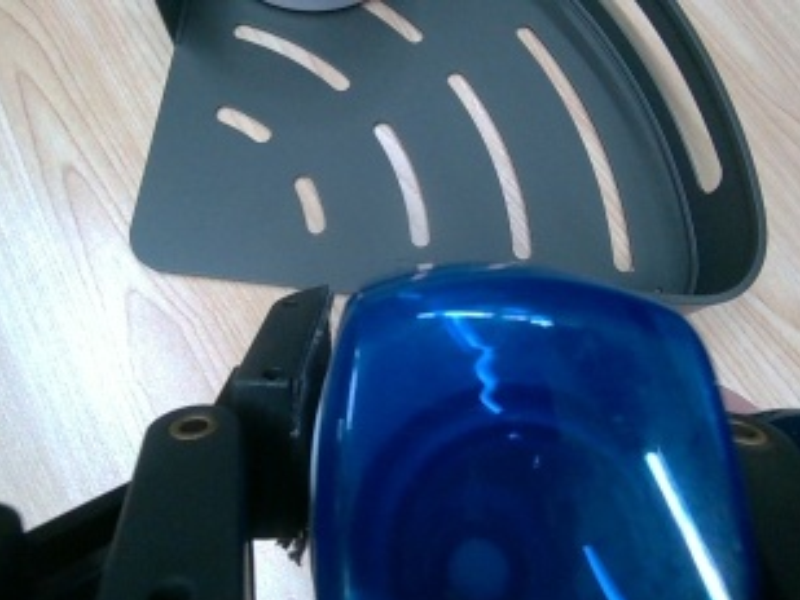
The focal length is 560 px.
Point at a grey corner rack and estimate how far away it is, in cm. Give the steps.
Pixel: (374, 146)
Endpoints: (157, 132), (749, 155)
Size in pixels = √((749 − 157)² + (155 − 132)²) = 592 px
Physical size ≈ 22.1 cm
Depth = focal length × physical size ÷ size in pixels = 560 × 22.1 ÷ 592 = 20.9 cm
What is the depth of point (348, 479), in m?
0.07
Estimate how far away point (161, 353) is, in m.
0.21
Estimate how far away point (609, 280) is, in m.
0.22
